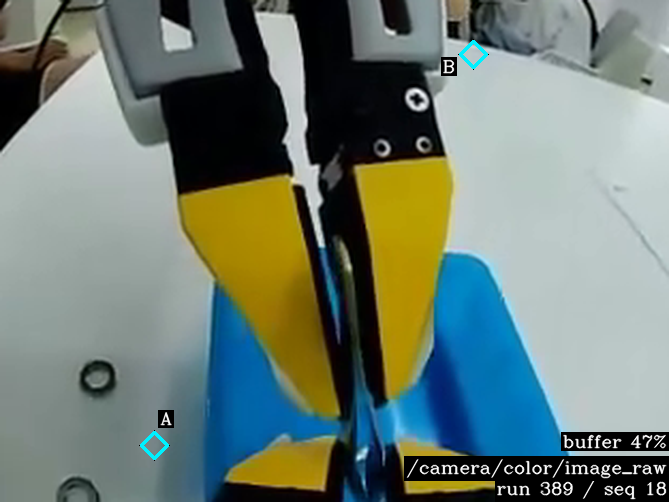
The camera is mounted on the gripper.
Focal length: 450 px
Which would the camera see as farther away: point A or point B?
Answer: Point B
